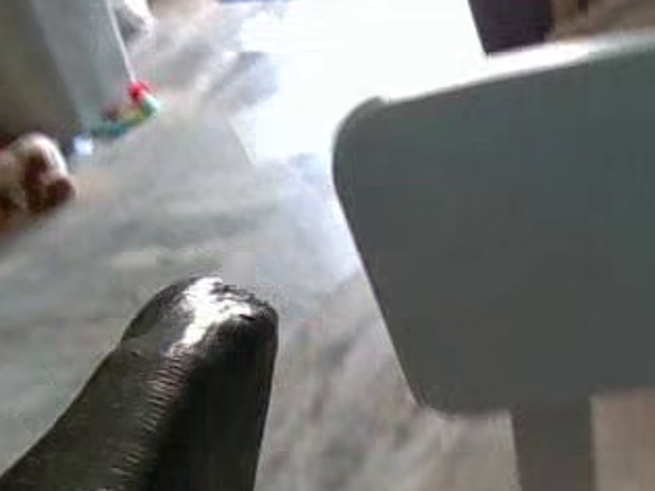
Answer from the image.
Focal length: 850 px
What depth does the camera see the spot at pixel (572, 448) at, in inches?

Approximately 17.7 in

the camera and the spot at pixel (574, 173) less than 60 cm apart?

Yes

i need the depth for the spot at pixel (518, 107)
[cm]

Approximately 36.8 cm

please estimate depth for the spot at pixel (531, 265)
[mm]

Approximately 395 mm

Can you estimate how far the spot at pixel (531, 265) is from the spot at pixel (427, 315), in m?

Approximately 0.056 m

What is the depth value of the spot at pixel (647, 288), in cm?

Approximately 39.6 cm

